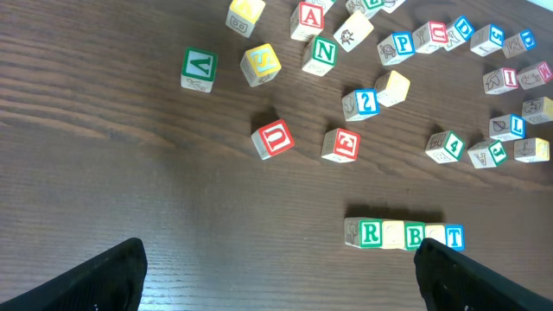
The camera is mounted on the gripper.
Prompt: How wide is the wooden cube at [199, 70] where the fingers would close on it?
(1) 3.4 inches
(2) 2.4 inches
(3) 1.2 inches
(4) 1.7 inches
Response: 3

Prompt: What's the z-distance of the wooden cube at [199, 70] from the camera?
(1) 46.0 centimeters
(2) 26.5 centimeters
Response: 2

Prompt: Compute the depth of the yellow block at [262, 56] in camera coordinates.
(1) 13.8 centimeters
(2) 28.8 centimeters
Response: 2

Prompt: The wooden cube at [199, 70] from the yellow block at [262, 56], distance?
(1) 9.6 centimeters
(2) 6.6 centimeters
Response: 2

